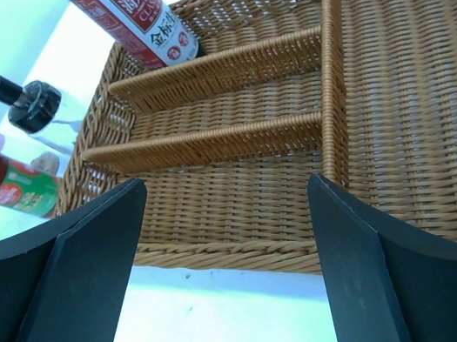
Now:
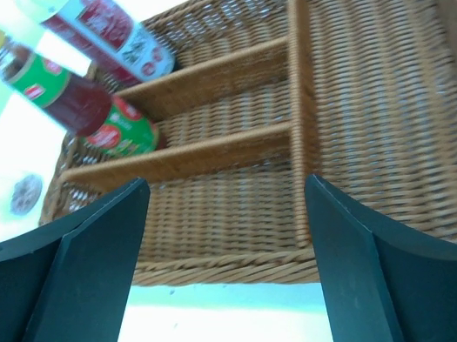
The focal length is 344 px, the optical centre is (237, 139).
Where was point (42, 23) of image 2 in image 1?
[73, 0]
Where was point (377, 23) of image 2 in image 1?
[410, 18]
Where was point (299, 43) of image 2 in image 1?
[332, 35]
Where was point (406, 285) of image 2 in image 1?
on the gripper
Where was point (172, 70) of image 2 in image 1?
[197, 55]
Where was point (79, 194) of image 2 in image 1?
[97, 174]
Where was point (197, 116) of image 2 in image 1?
[219, 103]
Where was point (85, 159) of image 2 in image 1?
[107, 137]
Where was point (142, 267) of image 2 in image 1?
[162, 249]
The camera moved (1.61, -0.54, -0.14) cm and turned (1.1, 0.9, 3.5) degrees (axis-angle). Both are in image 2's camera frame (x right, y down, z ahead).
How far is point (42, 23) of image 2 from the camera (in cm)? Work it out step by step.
Same point in image 1: (73, 0)
Lens distortion: small
Without the rotation = (73, 0) rotated by (-1.1, -0.9, -3.5) degrees = (60, 17)
Shift in x = 60 - 42 = 18 px
Pixels from centre = 60 - 237 = -177 px
Depth = (focal length * move right - pixels from centre * move ahead) / shift = (344 * 1.61 - (-177) * (-0.14)) / 18 = (553.84 - 24.78) / 18 = 529.06 / 18 = 29.4 cm
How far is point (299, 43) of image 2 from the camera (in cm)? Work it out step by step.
Same point in image 1: (332, 35)
Lens distortion: small
Without the rotation = (332, 35) rotated by (-1.1, -0.9, -3.5) degrees = (319, 37)
Shift in x = 319 - 299 = 20 px
Pixels from centre = 319 - 237 = 82 px
Depth = (focal length * move right - pixels from centre * move ahead) / shift = (344 * 1.61 - 82 * (-0.14)) / 20 = (553.84 - (-11.48)) / 20 = 565.32 / 20 = 28.3 cm
